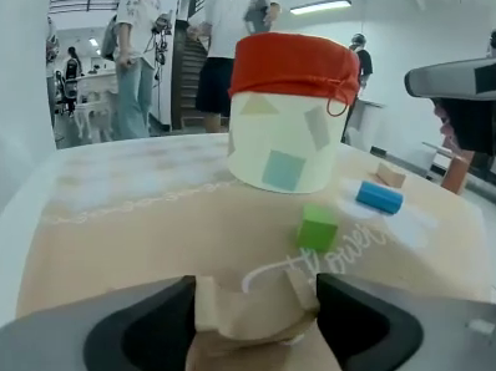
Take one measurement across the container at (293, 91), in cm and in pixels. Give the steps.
Real size ≈ 14.9 cm
Opposite edges: (232, 104), (346, 122)
Size in the image = √((346 − 232)² + (122 − 104)²) = 115 px
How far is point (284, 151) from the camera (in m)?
0.223
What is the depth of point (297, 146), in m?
0.220
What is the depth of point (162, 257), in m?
0.136
